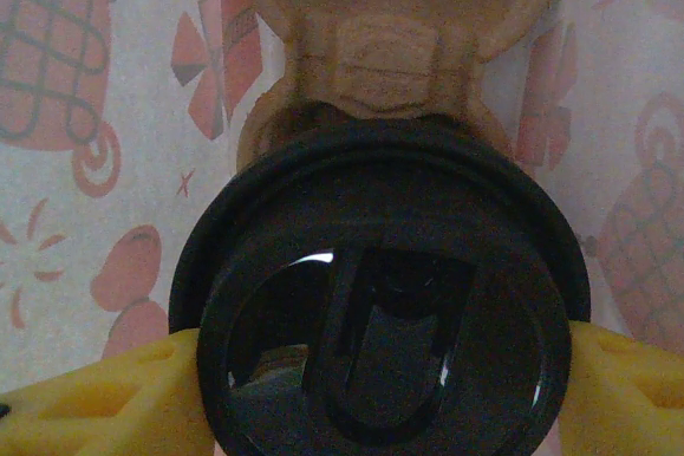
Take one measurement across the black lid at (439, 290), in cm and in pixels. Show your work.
Physical size ≈ 8.3 cm
Opposite edges: (173, 290), (587, 290)
Apparent size = 587 − 173 = 414 px
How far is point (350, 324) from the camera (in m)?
0.078
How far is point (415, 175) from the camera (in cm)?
8.5
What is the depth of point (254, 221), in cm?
8.4
